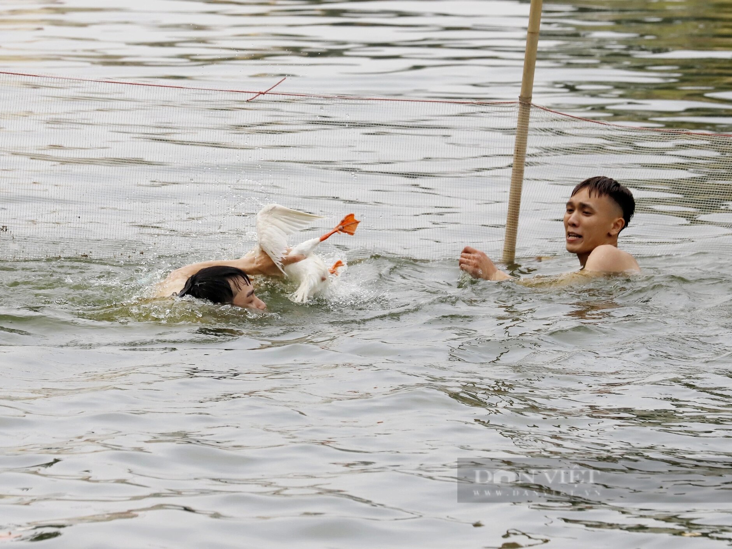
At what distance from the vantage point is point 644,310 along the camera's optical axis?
13932mm

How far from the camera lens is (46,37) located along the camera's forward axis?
132ft

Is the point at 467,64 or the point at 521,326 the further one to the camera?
the point at 467,64

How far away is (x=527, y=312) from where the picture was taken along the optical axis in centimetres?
1400

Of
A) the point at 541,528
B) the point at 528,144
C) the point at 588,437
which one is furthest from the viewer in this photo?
the point at 528,144

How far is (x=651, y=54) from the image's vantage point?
3810 centimetres

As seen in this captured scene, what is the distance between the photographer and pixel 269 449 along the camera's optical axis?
9195 mm

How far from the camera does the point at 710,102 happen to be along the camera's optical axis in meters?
30.1

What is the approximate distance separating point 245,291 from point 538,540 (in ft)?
20.3

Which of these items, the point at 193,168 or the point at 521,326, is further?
the point at 193,168

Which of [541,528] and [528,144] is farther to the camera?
[528,144]

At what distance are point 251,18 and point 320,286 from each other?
109 feet

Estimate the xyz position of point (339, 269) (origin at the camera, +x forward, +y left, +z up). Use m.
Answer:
(14.91, 0.20, 0.04)

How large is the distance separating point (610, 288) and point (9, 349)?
5007 millimetres

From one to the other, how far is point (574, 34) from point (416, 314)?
98.4 ft

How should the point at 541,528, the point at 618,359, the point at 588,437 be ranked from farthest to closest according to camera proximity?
the point at 618,359 > the point at 588,437 > the point at 541,528

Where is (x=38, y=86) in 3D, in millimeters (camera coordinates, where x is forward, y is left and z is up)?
(25793, 4283, 2460)

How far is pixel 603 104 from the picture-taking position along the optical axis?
2955 cm

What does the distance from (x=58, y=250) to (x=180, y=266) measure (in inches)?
50.2

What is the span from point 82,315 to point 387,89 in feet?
58.5

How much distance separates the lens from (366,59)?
3613 centimetres

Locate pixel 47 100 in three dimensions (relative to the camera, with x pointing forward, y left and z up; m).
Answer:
(23.28, 3.76, 2.06)

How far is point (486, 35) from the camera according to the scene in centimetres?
4347
